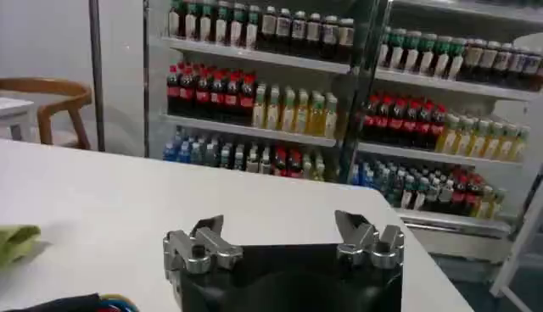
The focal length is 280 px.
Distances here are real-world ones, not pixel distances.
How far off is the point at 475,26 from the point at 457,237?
111.3 cm

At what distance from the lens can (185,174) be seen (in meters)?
0.65

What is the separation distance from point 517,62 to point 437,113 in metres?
0.41

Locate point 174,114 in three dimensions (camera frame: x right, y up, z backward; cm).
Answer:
(-50.1, 23.2, -139.8)

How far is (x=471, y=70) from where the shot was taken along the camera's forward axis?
4.429ft

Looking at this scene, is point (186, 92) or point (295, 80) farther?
point (295, 80)

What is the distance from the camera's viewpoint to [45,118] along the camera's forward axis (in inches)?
49.56

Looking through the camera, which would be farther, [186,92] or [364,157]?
[364,157]

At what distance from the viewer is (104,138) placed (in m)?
2.01

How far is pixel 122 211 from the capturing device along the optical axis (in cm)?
47.7

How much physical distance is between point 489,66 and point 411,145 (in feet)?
1.64

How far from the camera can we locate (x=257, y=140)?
1.64 m

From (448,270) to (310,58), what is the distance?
1.33 meters

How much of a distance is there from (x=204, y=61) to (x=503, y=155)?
1.69 metres

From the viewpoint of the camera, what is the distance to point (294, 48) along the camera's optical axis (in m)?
1.34

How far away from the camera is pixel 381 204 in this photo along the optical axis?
64.5cm

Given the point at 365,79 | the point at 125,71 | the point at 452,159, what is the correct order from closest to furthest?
the point at 365,79
the point at 452,159
the point at 125,71

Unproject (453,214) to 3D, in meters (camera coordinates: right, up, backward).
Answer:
(0.982, -0.293, -1.532)

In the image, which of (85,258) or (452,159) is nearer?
(85,258)

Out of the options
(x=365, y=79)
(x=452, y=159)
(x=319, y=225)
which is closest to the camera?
(x=319, y=225)

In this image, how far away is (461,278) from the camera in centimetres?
151.8

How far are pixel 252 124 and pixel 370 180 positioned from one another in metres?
0.68

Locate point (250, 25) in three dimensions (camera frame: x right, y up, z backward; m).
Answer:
(-0.110, 0.624, -1.279)
